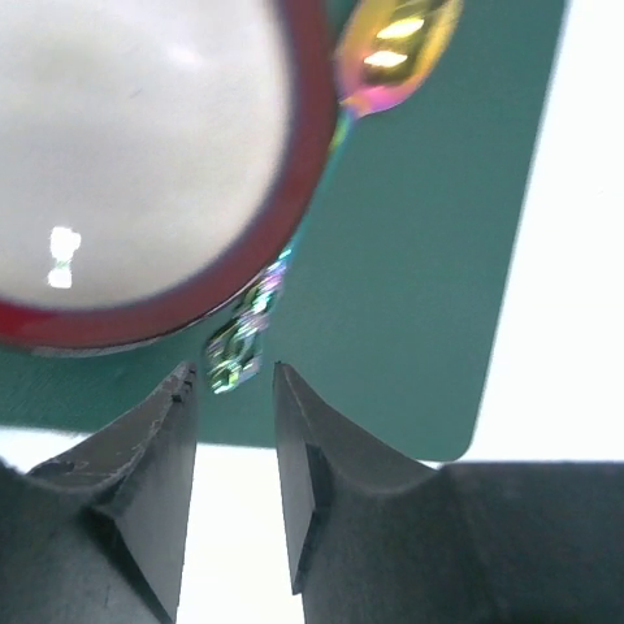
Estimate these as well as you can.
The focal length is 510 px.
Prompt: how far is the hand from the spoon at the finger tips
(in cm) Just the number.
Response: 15.5

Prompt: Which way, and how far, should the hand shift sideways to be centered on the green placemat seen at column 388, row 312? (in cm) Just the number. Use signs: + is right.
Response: +7.3

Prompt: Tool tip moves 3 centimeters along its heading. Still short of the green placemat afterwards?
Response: yep

